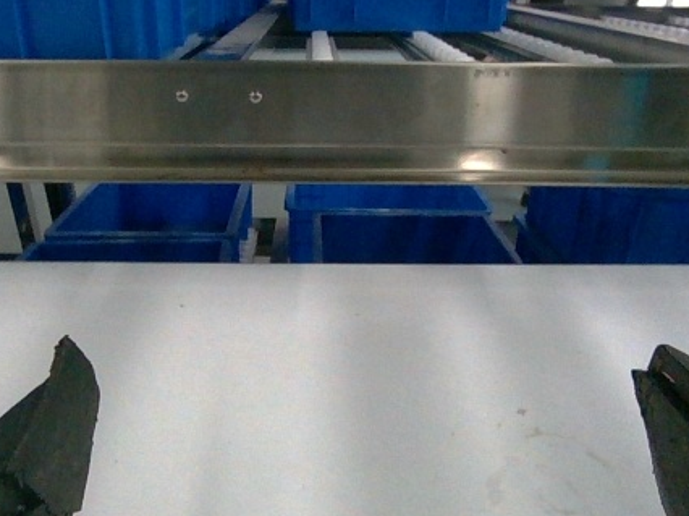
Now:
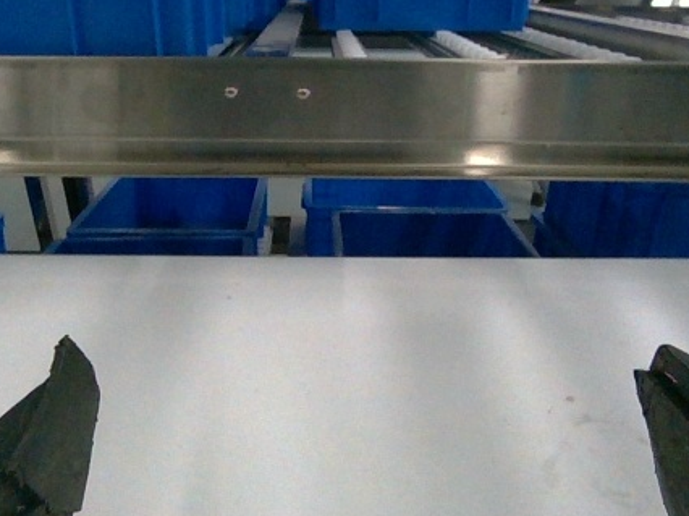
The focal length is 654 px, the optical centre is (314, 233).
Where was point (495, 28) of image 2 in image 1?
[474, 28]
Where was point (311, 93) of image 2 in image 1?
[264, 96]
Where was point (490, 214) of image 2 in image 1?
[473, 216]
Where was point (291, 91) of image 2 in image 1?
[244, 95]
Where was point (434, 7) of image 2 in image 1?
[411, 7]
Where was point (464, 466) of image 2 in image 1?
[407, 482]
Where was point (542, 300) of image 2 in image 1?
[503, 307]
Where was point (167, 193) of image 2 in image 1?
[151, 194]
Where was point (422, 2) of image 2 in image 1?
[399, 3]
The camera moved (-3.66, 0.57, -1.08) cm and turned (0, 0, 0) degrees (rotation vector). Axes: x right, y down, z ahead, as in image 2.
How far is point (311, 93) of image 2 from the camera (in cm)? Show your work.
In image 1: (264, 96)
Lens distortion: small
Corrected for the turn = (264, 96) rotated by (0, 0, 0) degrees = (264, 96)
Parallax in x = 264 - 311 = -47 px
Pixels from centre = 264 - 314 = -50 px
Depth = (focal length * move right - pixels from centre * move ahead) / parallax = (654 * (-3.66) - (-50) * (-1.08)) / (-47) = (-2393.64 - 54) / (-47) = -2447.64 / (-47) = 52.1 cm
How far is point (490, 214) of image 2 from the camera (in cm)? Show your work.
In image 1: (473, 216)
Lens distortion: small
Corrected for the turn = (473, 216) rotated by (0, 0, 0) degrees = (473, 216)
Parallax in x = 473 - 490 = -17 px
Pixels from centre = 473 - 314 = 159 px
Depth = (focal length * move right - pixels from centre * move ahead) / parallax = (654 * (-3.66) - 159 * (-1.08)) / (-17) = (-2393.64 - (-171.72)) / (-17) = -2221.92 / (-17) = 130.7 cm
